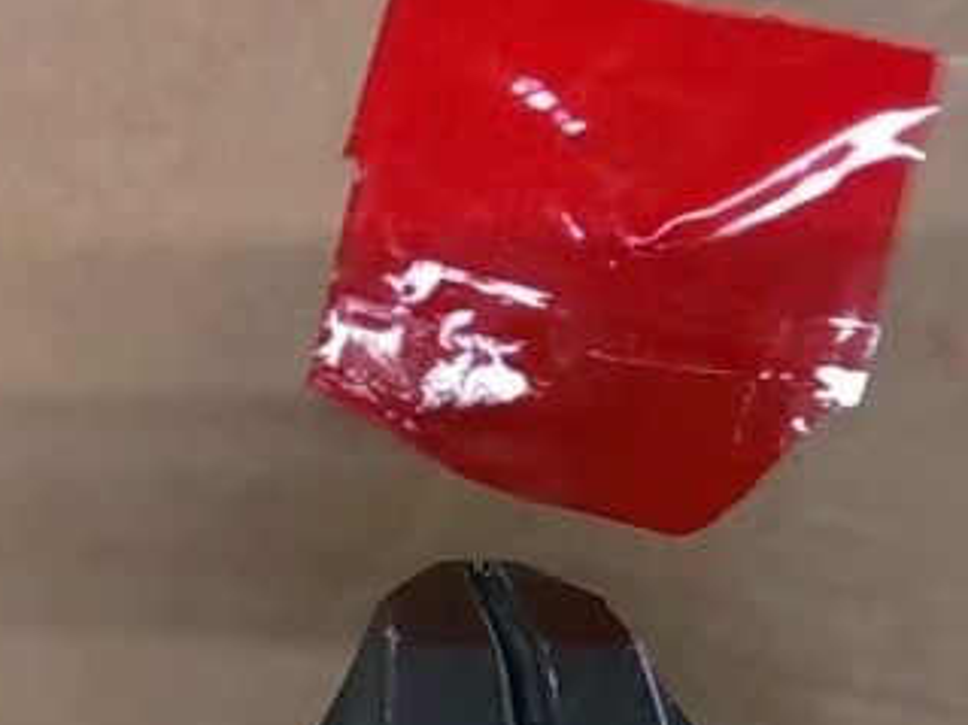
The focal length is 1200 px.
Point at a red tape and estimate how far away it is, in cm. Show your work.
Position in the image: (623, 280)
Endpoints: (347, 195), (878, 311)
Apparent span = √((878 − 347)² + (311 − 195)²) = 544 px
Real span ≈ 4.3 cm
Depth = focal length × real span ÷ apparent span = 1200 × 4.3 ÷ 544 = 9.5 cm
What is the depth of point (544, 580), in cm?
9.4
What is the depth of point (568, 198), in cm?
9.3
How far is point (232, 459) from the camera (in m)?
0.104
